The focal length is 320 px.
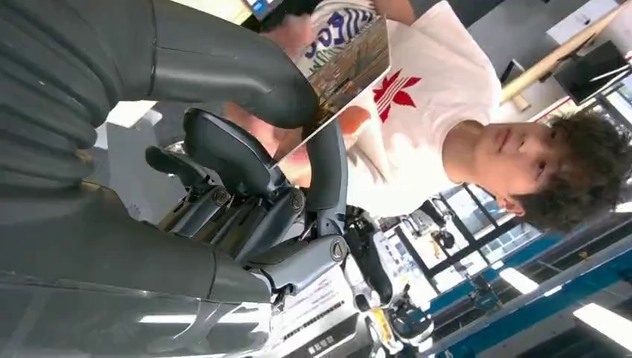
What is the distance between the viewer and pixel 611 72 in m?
2.25

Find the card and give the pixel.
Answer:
(350, 67)

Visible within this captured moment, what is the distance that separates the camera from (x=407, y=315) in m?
1.93

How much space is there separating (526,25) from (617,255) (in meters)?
2.70

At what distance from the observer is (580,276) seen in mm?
3417

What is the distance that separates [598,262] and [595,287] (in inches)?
10.33

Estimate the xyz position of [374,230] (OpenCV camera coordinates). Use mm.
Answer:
(361, 305, 1993)

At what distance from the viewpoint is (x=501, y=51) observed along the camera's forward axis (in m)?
2.40

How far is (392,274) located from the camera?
185.2 centimetres

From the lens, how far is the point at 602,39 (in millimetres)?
2256

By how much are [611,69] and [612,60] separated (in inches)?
2.60

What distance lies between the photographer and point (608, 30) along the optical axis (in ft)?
7.22

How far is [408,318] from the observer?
191.0 cm

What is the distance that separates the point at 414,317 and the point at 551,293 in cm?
252.0

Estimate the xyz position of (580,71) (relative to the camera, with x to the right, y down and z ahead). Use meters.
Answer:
(1.926, -0.797, 2.328)
